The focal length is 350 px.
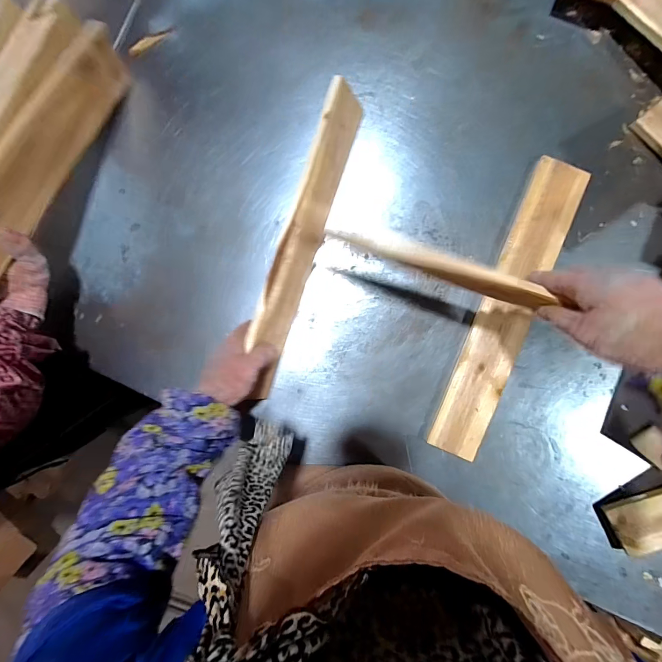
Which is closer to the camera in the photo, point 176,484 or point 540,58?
point 176,484

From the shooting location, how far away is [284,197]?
22.31 inches

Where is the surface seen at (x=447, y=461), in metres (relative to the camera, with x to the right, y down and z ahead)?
(0.186, 0.209, 0.566)

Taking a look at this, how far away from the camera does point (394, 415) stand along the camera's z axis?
577 millimetres

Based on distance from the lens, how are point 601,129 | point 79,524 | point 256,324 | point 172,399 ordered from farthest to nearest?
point 601,129, point 256,324, point 172,399, point 79,524

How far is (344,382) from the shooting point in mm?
579

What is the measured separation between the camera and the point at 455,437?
55.7 cm

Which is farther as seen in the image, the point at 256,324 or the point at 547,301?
the point at 256,324

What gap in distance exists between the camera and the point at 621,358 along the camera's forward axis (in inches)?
13.01

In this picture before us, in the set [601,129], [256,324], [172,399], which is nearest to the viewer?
[172,399]

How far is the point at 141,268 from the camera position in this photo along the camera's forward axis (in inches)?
22.73

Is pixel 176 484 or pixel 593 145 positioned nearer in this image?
pixel 176 484

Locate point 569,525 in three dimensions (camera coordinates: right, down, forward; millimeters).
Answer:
(379, 309, 561)

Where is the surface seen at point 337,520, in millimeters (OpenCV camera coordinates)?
(5, 137, 256)

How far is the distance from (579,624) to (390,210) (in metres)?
0.520

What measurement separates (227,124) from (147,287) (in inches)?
11.73

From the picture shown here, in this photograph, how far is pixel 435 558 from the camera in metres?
0.180

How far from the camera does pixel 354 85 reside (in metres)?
0.554

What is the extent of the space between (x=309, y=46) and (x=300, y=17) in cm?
5.4

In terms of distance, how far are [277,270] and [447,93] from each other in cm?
39.8

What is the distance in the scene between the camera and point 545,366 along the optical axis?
571 millimetres

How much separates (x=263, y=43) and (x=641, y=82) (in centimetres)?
59.9

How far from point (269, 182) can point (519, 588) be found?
573mm
